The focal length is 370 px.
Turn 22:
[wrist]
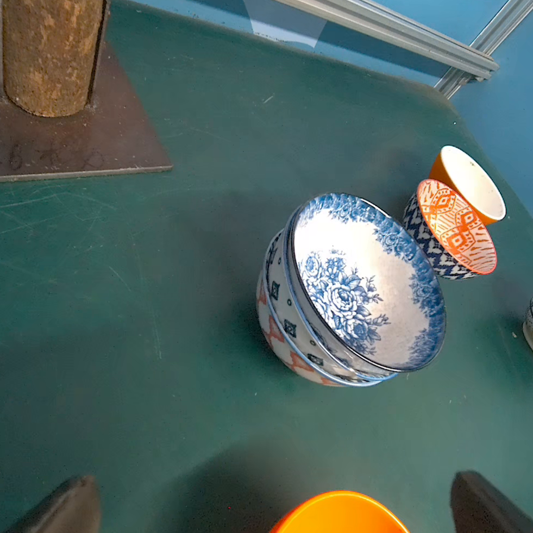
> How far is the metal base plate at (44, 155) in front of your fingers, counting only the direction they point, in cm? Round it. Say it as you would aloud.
eighteen centimetres
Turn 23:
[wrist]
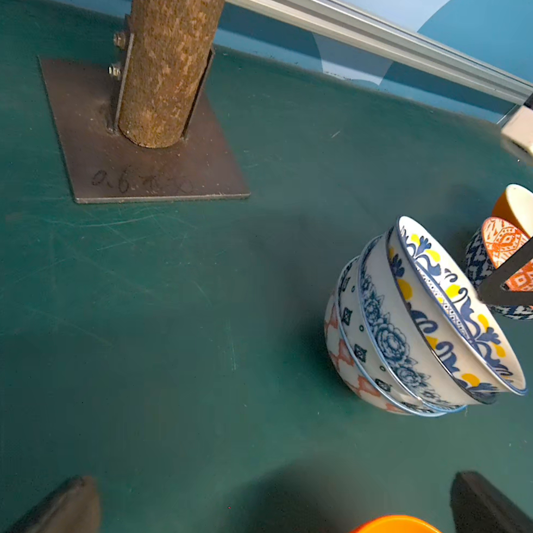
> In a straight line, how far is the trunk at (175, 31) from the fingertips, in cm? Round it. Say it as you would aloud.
twenty-four centimetres
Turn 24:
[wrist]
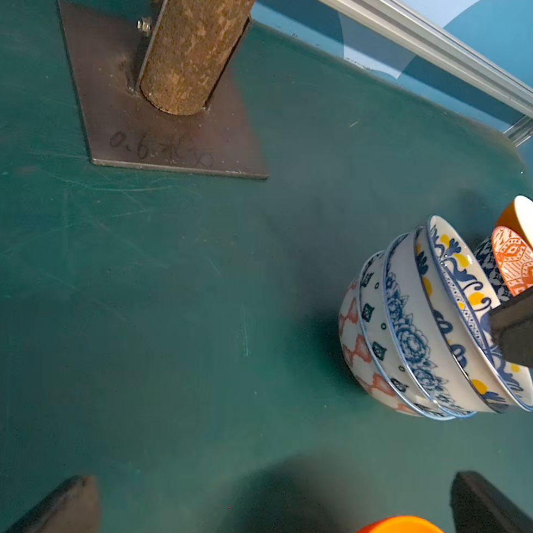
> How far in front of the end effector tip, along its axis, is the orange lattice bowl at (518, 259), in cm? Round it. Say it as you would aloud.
thirty-two centimetres
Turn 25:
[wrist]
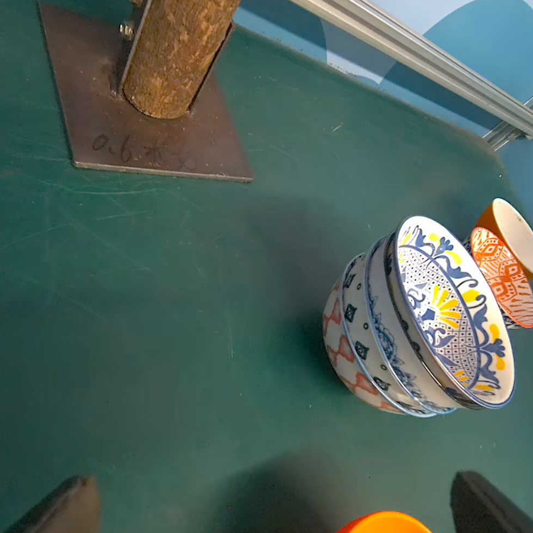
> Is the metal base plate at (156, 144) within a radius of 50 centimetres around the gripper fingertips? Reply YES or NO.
YES
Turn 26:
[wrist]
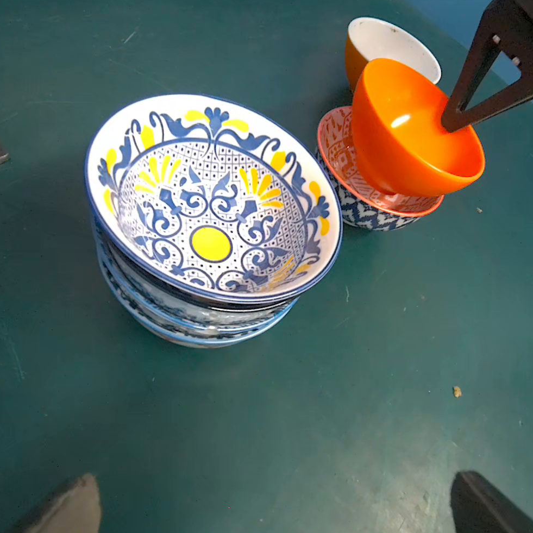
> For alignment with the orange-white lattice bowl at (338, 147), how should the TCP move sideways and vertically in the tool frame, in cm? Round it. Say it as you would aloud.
right: five centimetres, then up: three centimetres
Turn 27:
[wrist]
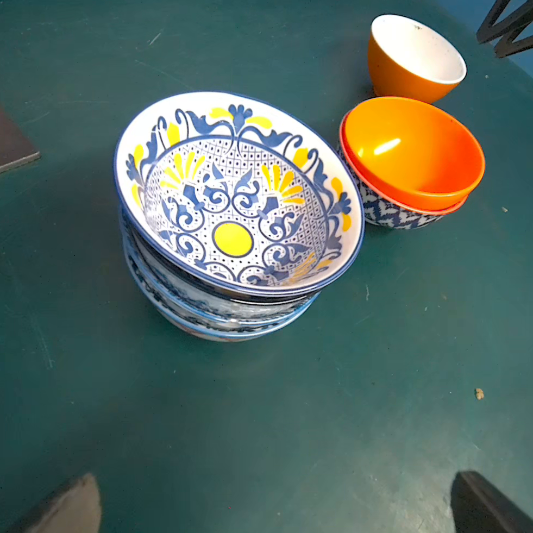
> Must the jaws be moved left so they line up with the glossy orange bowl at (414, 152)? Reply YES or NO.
NO
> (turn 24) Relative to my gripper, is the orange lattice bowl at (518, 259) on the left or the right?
right
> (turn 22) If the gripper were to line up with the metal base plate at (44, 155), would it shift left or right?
left
